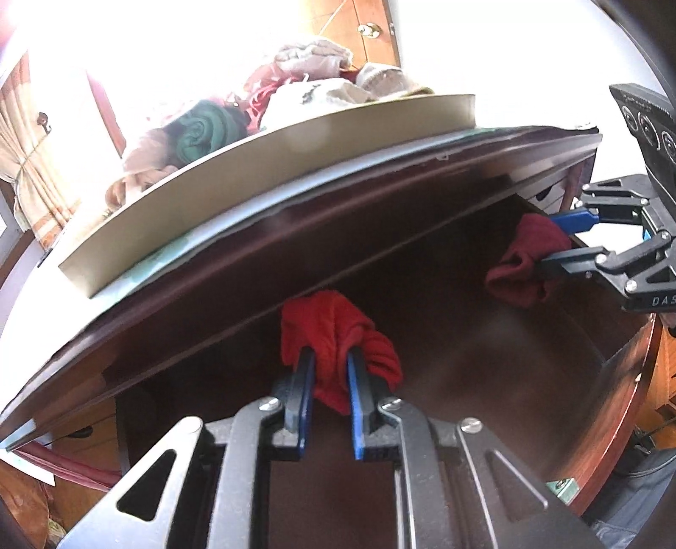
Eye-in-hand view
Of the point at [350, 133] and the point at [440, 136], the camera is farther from the point at [440, 136].
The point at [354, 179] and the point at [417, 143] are 4.6cm apart.
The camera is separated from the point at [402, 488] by 4.3cm.
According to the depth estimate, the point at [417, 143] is 11.5cm from the camera.
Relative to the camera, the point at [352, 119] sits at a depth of 9.7cm.
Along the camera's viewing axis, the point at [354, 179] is 10.2cm out.
